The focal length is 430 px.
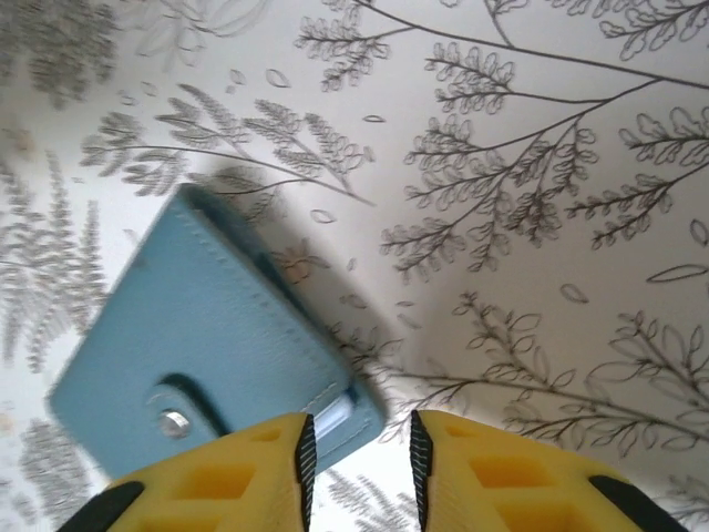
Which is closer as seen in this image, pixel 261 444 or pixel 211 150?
pixel 261 444

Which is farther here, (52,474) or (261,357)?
(52,474)

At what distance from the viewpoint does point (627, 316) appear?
85mm

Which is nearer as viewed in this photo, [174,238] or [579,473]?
[579,473]

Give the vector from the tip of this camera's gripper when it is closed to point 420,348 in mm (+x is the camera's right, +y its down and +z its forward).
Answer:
(14, -15, 13)

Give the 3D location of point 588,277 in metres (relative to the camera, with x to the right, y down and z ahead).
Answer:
(0.047, 0.002, 0.087)

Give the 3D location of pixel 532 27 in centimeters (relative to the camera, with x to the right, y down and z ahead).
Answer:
(3.4, -4.6, 8.3)

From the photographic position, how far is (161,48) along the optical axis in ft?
0.411

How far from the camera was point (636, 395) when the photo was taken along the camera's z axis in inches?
3.42

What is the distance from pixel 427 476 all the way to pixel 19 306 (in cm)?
19.4

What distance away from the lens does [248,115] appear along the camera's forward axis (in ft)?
0.380

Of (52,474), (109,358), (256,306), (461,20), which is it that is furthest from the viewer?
(52,474)

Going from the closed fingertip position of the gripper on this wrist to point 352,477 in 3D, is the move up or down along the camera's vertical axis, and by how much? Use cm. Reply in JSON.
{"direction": "down", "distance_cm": 2.5}

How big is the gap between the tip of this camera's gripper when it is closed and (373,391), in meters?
0.021

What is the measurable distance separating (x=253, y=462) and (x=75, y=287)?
135 mm

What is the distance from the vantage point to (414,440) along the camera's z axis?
0.298ft

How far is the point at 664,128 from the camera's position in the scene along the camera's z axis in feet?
0.253

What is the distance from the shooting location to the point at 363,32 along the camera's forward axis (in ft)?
0.322

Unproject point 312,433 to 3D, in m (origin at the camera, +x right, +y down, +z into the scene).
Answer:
(-0.010, 0.036, 0.092)

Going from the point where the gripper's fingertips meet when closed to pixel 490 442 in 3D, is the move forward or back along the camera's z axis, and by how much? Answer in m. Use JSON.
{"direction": "back", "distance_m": 0.020}

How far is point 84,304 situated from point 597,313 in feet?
0.565

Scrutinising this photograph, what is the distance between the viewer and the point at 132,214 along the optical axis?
0.143 metres

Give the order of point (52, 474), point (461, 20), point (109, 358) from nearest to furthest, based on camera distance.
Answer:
point (461, 20), point (109, 358), point (52, 474)

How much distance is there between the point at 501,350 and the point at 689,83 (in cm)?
6.1

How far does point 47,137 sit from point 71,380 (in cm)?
8.8

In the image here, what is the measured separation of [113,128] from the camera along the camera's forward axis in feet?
0.459
